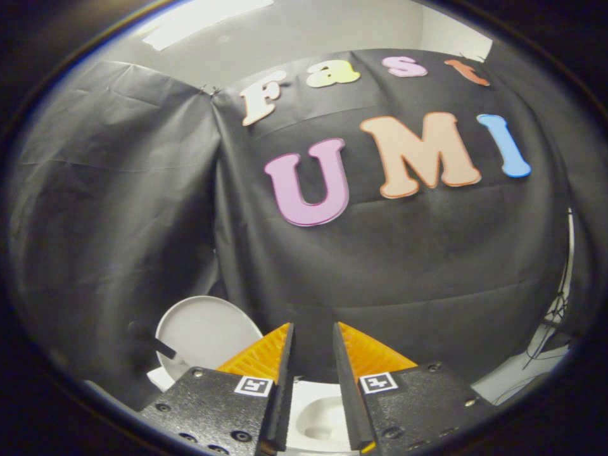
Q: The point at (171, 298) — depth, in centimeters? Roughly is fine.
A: ~50 cm
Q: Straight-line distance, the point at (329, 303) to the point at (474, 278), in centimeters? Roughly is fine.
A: ~54 cm
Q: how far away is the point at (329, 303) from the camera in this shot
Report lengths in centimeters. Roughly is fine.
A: ~68 cm
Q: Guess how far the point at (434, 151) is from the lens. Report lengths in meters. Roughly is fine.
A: ~0.53 m
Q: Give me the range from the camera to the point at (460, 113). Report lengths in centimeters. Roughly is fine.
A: ~46 cm
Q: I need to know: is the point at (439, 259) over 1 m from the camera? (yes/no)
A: no
